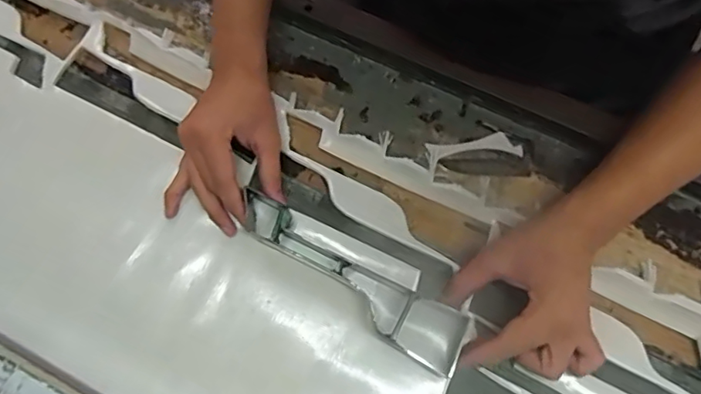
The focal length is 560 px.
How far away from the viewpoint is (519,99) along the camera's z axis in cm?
52.8

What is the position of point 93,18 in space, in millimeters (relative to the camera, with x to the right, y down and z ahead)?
(-263, -182, 573)

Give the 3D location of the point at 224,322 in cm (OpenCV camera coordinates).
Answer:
(-10.6, 10.5, 47.2)

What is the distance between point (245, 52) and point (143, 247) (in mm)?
193

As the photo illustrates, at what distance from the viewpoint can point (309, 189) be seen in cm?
51.2

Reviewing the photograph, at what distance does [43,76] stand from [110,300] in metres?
0.239

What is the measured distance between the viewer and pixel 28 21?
58.6 centimetres

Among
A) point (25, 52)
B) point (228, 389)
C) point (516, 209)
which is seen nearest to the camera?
point (228, 389)

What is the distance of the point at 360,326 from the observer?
0.464 m

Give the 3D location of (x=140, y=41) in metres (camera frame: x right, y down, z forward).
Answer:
(-0.209, -0.155, 0.559)

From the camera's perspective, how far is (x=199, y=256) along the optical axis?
1.619 ft

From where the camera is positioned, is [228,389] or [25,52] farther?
[25,52]

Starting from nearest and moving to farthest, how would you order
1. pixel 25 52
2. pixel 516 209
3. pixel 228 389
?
1. pixel 228 389
2. pixel 516 209
3. pixel 25 52

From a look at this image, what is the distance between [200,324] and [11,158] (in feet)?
0.905

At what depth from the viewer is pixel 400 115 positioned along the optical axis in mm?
533

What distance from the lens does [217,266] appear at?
0.488 m

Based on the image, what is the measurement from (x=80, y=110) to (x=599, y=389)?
1.747 feet

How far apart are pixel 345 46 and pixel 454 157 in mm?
155

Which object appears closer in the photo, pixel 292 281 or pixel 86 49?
pixel 292 281

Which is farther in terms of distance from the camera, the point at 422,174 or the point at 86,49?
the point at 86,49

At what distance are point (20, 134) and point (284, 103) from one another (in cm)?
27.3

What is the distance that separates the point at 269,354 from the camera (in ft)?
1.515

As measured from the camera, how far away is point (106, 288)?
484mm
